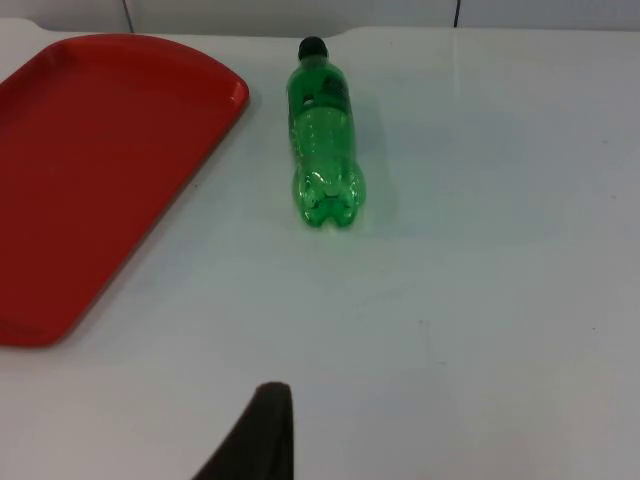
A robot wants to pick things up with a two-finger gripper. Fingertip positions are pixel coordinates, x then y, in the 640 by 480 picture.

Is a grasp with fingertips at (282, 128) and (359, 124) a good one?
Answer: Yes

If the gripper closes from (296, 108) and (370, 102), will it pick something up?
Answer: No

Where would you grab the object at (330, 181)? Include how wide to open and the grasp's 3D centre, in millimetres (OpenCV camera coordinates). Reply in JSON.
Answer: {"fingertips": [[280, 120], [360, 115]], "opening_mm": 74, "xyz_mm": [2, -129, 562]}

